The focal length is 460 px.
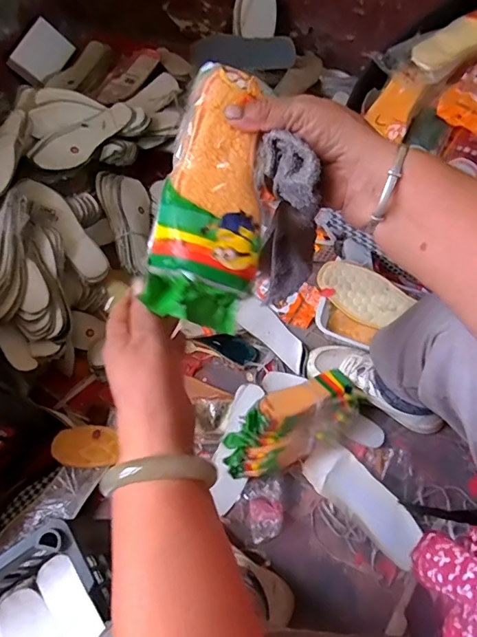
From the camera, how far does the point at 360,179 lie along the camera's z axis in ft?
1.07

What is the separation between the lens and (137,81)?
107.8 cm

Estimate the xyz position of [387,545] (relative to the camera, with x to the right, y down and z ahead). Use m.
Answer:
(0.228, 0.347, 0.705)

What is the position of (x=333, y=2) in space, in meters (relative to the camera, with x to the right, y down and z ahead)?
(0.207, -0.691, 1.006)

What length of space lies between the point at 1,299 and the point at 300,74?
76.1cm

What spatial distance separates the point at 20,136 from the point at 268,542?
836 mm

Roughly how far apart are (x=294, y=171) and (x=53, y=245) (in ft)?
2.04

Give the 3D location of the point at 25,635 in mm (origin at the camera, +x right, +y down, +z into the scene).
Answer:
(-251, 374, 542)

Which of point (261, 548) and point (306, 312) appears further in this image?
point (306, 312)

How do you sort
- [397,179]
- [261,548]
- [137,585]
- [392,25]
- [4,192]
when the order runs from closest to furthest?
[137,585]
[397,179]
[261,548]
[4,192]
[392,25]

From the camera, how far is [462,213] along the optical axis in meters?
0.30

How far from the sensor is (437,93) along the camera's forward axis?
0.69 meters

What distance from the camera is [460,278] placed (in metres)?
0.31

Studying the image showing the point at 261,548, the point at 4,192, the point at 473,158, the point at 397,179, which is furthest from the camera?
the point at 4,192

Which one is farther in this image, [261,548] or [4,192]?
[4,192]

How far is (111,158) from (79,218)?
15.6cm

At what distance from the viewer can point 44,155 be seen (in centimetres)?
90.7

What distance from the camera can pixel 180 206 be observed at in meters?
0.31

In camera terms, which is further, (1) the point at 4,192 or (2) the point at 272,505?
(1) the point at 4,192

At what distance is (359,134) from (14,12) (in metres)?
1.22

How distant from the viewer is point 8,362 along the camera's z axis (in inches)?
29.57

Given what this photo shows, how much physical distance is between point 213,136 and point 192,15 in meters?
1.05

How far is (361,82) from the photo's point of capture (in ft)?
2.37
